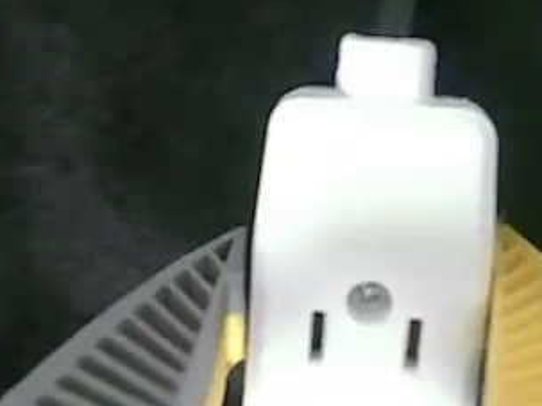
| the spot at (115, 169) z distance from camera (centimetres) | 12.1 |
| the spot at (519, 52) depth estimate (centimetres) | 10.4 |
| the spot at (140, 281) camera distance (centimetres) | 12.8 |
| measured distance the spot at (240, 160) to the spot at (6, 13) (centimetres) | 3.9 |
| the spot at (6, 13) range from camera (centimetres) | 11.4 |
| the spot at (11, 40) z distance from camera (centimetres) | 11.6 |
